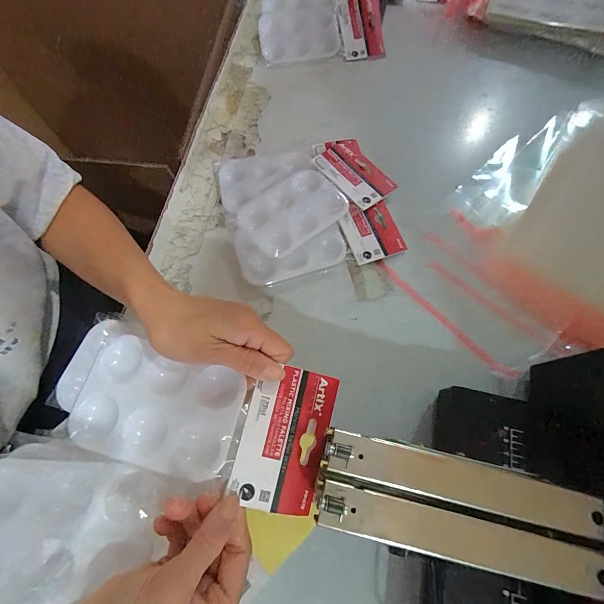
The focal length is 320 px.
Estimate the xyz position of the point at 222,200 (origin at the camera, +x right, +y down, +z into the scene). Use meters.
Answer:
(-0.102, -0.131, 0.406)

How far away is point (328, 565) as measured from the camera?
275 mm

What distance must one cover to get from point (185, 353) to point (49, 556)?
0.156 metres

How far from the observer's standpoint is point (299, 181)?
0.399 m

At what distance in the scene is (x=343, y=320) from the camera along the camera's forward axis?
360mm

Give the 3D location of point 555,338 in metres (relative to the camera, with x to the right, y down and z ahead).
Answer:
(0.272, 0.039, 0.338)

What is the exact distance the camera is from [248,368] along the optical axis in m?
0.229

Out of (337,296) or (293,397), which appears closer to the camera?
(293,397)

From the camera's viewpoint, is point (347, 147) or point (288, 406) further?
point (347, 147)

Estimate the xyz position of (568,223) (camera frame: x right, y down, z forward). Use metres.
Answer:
(0.467, -0.138, 0.552)

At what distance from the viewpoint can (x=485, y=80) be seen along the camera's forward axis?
523 mm

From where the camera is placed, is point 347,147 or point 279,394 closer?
point 279,394

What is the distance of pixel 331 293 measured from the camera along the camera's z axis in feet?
1.206

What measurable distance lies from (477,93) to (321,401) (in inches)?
23.61

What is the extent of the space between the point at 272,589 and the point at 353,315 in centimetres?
26.2

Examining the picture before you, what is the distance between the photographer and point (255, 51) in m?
0.504

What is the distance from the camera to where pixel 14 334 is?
253mm

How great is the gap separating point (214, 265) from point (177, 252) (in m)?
0.051

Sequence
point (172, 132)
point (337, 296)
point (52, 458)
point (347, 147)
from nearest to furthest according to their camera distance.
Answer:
point (52, 458) → point (337, 296) → point (347, 147) → point (172, 132)

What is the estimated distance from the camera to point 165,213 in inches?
16.02

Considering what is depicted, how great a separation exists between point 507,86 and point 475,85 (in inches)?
1.90

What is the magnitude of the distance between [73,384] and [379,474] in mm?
268

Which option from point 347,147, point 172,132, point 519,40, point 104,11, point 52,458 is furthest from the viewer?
point 172,132
